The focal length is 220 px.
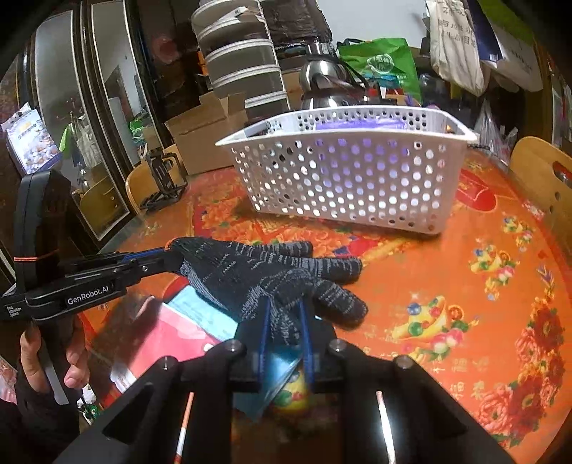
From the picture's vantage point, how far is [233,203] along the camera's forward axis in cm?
39.5

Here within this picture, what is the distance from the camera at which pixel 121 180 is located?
0.747 m

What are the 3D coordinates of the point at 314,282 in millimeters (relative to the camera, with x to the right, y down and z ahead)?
(22, 27, 156)

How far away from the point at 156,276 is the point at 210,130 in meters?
0.426

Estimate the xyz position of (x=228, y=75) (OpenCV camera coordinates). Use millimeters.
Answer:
(-169, -521, 509)

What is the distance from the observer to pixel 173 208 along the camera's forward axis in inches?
18.31

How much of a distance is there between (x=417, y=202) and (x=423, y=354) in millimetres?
143

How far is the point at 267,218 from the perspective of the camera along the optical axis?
0.326 m

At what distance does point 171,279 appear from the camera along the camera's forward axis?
0.270 meters

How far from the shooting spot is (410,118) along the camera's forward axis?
27.2 cm

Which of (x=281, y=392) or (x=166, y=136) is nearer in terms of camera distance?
(x=281, y=392)

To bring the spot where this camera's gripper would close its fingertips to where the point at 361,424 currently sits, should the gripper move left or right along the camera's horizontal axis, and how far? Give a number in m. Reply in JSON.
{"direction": "right", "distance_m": 0.020}

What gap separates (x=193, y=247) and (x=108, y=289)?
0.094 m

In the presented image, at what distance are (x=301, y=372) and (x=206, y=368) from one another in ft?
0.352

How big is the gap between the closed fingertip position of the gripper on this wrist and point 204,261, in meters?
0.090

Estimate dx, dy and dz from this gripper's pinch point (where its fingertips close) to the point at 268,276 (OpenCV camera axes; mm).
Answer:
(-12, -14, 29)

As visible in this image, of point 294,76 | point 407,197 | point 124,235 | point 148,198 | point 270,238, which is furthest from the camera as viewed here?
point 294,76

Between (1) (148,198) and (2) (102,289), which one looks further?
(1) (148,198)

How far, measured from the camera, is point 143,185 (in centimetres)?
58.5

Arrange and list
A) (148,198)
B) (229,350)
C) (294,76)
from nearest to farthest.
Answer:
1. (229,350)
2. (148,198)
3. (294,76)

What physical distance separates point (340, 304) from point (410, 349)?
0.231 ft

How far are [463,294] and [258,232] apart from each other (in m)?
0.263

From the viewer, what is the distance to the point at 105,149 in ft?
2.086

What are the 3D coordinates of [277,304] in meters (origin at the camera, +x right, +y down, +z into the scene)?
(-0.004, 0.038, 0.136)

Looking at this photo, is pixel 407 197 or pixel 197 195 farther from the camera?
pixel 197 195

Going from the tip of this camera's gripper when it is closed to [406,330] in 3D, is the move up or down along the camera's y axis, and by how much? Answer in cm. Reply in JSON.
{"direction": "down", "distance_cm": 3.3}

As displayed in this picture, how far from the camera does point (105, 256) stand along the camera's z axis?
173 millimetres
